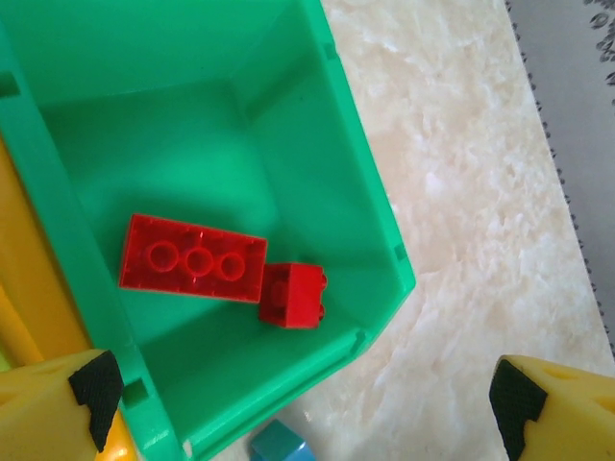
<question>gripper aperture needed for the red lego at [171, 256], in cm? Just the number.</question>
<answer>3.1</answer>
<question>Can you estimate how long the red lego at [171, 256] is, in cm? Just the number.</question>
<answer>6.4</answer>
